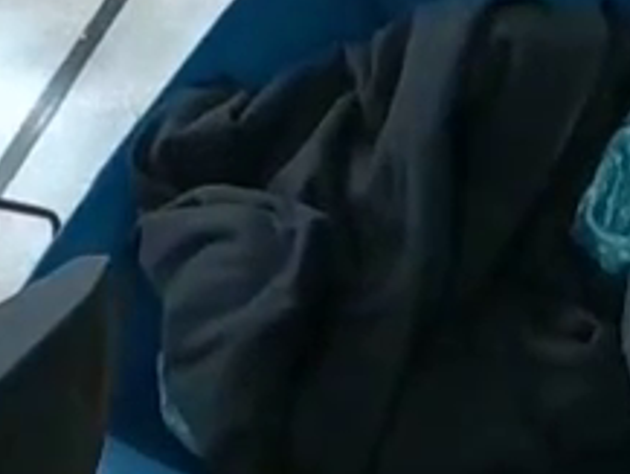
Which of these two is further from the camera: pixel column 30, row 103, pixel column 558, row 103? Pixel column 30, row 103.
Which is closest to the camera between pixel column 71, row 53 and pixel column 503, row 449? Pixel column 503, row 449.
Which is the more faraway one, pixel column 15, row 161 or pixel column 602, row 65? Pixel column 15, row 161.
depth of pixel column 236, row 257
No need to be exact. About 14 inches.
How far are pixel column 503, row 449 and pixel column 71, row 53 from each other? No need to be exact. About 78 inches.
